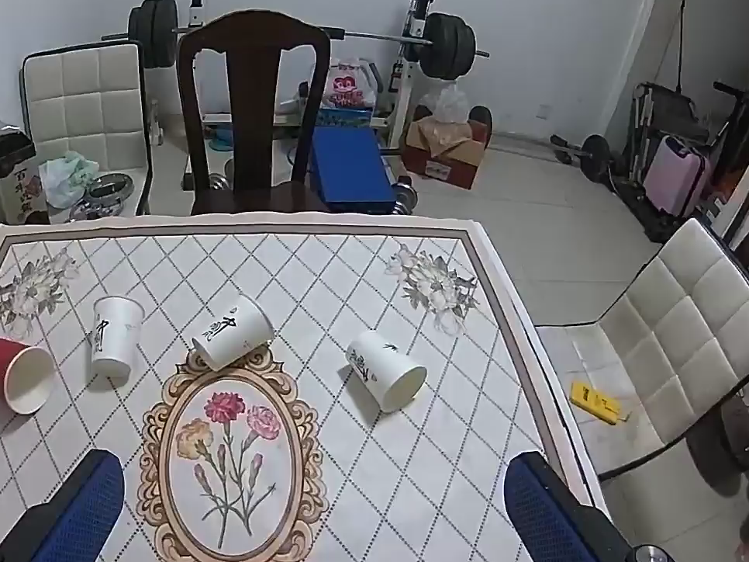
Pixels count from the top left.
1. Okay, and how long is the white cup near (x=387, y=372) in cm? Leave out the unit.
10.1
2. Give your best guess for how wide the white cup near (x=387, y=372) is. Measure in cm. Leave out the unit.
5.8
3. Quick one: depth of the red cup near (x=16, y=372) in cm? Leave out the unit.
49.0
